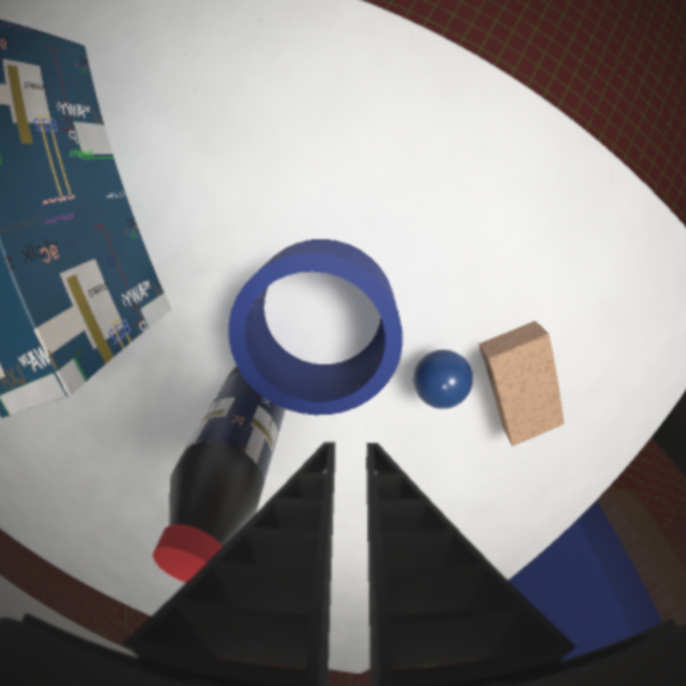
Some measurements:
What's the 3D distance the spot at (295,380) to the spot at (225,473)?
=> About 8 centimetres.
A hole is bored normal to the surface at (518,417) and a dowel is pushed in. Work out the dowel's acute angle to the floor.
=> About 90°.
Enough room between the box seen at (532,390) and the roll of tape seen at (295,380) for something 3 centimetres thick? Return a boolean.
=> True
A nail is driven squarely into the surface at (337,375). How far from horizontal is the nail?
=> About 0°.
